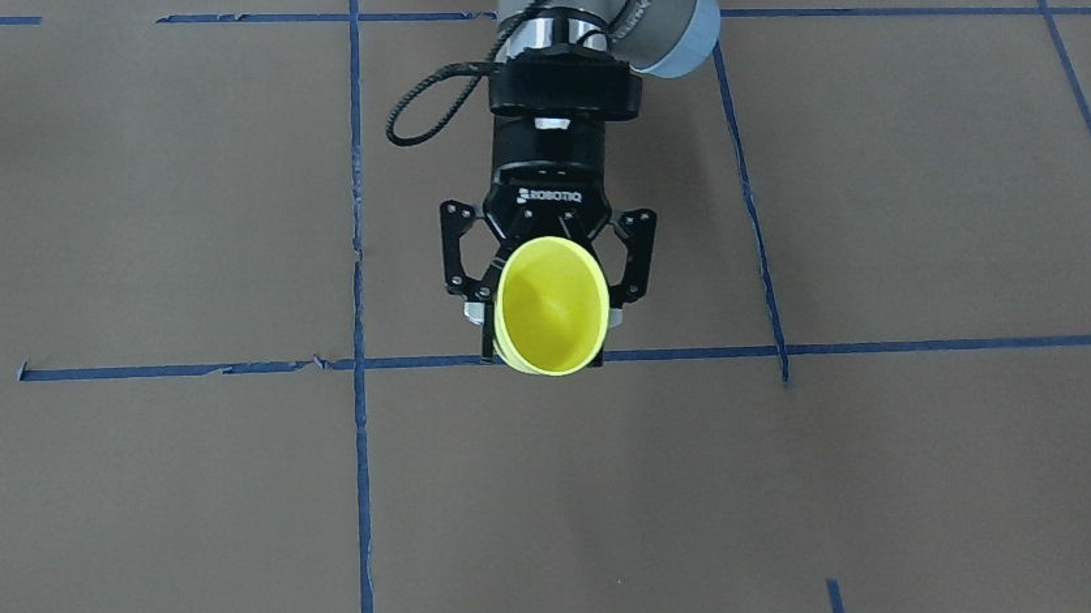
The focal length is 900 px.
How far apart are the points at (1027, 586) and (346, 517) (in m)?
0.591
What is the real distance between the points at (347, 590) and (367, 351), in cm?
20.9
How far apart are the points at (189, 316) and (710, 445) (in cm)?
49.3
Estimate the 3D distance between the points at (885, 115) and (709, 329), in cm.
33.4
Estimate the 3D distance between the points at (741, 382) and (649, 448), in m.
0.113
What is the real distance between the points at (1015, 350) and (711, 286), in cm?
29.9
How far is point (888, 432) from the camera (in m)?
0.827
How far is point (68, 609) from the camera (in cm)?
74.1
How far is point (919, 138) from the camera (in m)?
0.966
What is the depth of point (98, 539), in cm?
76.1
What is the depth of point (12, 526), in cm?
76.2
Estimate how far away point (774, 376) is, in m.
0.848
